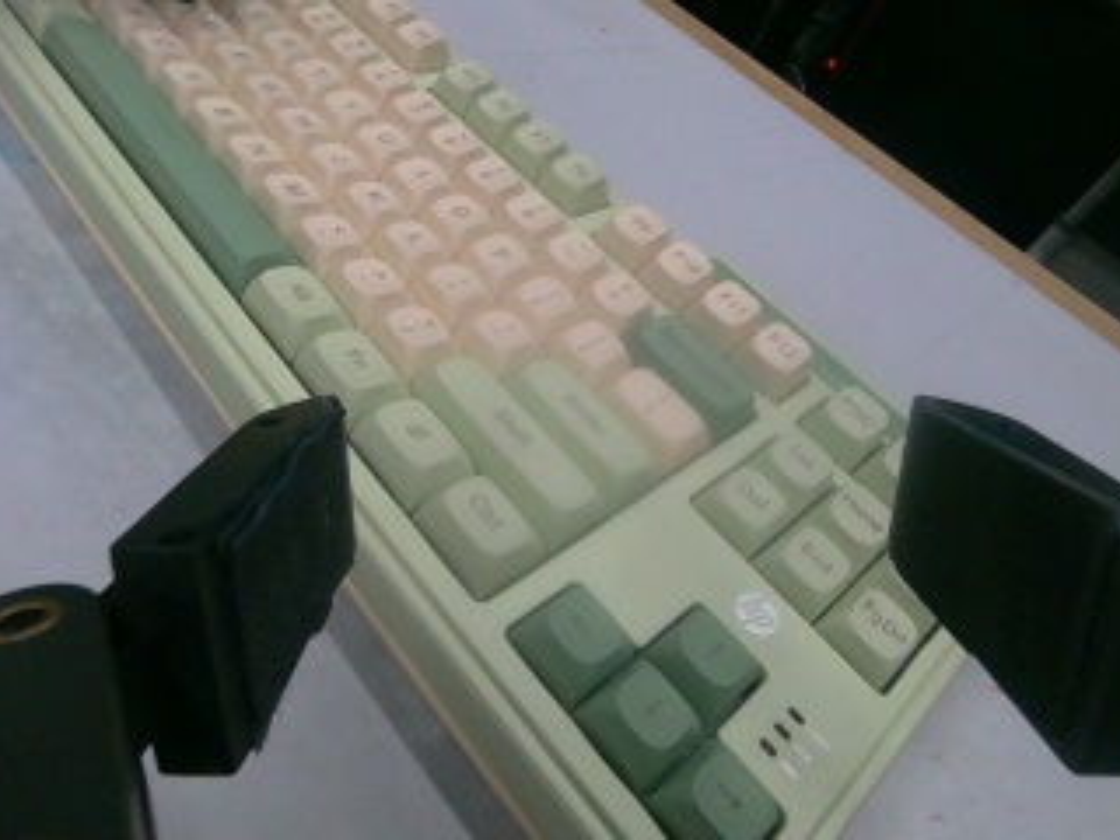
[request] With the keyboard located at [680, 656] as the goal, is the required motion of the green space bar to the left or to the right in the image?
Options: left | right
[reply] right
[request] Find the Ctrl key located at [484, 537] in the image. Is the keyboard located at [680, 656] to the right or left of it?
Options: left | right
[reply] right
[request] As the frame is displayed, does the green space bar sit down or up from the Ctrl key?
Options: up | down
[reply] up
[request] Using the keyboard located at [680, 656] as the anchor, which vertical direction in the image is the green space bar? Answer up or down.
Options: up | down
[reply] up
